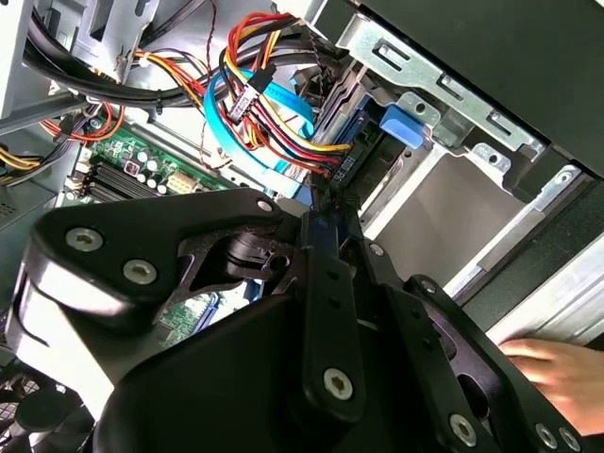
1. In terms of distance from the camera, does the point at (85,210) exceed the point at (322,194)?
Nope
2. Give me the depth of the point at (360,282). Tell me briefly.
11.3 cm from the camera.
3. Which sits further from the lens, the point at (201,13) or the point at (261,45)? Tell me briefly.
The point at (201,13) is the more distant one.
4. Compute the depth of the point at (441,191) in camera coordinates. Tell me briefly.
25.8 cm or so.
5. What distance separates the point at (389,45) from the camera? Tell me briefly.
11.9 cm or so.
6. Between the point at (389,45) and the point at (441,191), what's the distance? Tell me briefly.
Just about 15.9 cm.
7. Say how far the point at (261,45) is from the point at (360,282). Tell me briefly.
Straight line: 15.5 cm.
